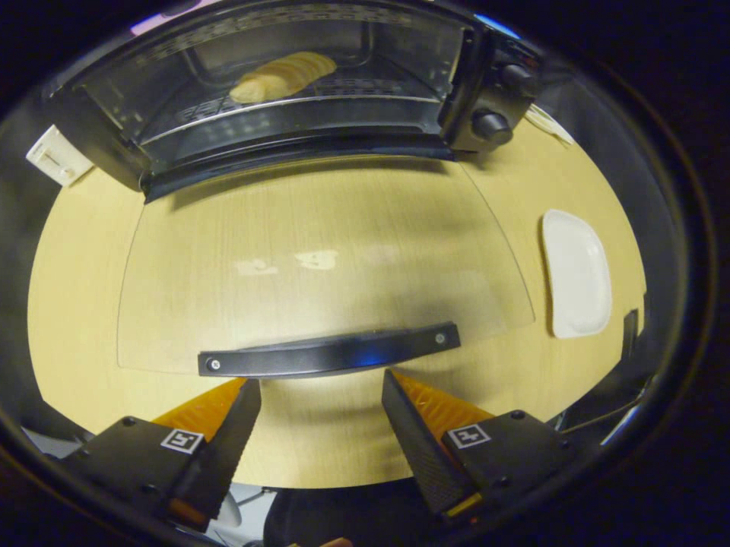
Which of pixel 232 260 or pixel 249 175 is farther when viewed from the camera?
pixel 249 175

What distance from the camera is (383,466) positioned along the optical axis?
13.1 centimetres

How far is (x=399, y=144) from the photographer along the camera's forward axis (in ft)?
0.600

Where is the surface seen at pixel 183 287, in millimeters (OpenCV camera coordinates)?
(-139, 11, 156)

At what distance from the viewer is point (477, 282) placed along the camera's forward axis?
18.1 cm

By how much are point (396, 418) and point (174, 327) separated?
172mm

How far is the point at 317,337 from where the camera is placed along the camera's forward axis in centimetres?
15.7

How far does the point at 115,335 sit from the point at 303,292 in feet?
0.626

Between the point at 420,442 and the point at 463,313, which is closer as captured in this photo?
the point at 420,442

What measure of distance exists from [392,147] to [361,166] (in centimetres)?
3.6

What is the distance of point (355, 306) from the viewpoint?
0.166 m

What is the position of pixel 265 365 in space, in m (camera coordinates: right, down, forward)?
(-0.051, 0.056, 0.115)

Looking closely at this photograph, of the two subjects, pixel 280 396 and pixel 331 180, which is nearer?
pixel 280 396

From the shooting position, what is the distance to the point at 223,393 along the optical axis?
0.333 feet

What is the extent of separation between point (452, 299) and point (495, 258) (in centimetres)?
6.1

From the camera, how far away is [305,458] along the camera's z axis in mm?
128

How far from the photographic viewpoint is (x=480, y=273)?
18.3 cm
